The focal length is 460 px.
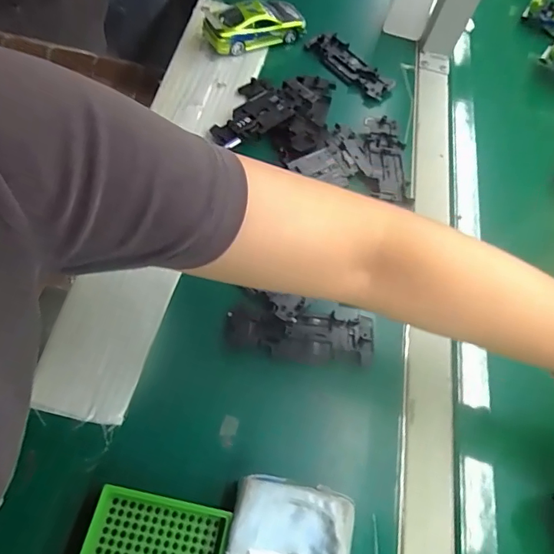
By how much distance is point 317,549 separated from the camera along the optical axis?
313 millimetres

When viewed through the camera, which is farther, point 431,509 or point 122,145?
point 431,509

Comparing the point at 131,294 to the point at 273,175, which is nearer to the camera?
the point at 273,175

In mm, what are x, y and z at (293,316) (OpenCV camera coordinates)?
(14, 34, 409)

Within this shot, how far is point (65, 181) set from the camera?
20.0 cm

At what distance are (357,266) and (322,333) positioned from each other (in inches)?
5.31

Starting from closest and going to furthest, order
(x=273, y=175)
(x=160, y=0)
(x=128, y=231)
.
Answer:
(x=128, y=231) < (x=273, y=175) < (x=160, y=0)

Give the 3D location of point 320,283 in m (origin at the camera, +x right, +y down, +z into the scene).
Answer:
(0.028, 0.004, 0.297)

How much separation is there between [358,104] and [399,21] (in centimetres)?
17.9

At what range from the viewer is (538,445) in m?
0.442

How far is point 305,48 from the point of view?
60.0 centimetres

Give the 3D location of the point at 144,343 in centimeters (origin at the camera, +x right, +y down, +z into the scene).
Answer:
(-10.8, 5.5, 38.1)

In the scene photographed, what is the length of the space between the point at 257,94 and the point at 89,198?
0.371m

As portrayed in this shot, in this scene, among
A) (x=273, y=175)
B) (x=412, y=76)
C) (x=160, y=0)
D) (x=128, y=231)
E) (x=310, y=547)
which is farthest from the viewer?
(x=160, y=0)

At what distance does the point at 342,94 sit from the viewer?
569 millimetres

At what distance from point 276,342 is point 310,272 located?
13.0 centimetres

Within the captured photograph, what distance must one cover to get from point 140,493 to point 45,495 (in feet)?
0.227

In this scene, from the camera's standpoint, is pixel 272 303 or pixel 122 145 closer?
pixel 122 145

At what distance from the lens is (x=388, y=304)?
1.023ft

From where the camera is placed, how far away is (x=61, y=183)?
0.656 feet

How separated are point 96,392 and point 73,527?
93mm

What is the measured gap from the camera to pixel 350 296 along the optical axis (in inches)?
12.22

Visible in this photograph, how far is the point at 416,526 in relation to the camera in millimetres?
355
